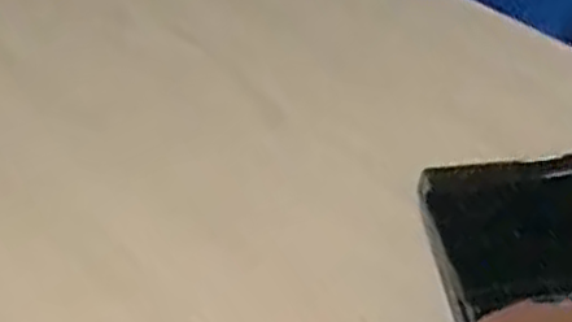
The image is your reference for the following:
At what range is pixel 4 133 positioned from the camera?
770 mm

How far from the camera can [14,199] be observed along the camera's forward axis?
0.766 meters

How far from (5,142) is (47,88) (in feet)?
0.183

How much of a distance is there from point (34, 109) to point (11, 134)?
0.028 metres

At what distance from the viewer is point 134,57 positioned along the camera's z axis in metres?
0.778

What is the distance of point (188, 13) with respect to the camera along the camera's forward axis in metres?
0.795

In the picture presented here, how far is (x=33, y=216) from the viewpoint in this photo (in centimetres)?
76.4

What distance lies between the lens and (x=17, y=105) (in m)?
0.773

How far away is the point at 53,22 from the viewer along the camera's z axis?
0.781 meters

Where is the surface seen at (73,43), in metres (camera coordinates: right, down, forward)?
(-0.178, -0.098, 0.783)

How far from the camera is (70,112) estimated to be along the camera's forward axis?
0.764 metres

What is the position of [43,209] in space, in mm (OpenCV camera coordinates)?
(-199, 40, 765)

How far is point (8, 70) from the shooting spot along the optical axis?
77.6 centimetres

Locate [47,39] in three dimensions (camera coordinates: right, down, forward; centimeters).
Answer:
(-19.9, -10.1, 78.1)

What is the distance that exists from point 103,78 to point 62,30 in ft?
0.172

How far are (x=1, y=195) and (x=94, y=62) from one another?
0.133 meters

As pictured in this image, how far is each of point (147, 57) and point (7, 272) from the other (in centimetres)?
21.3
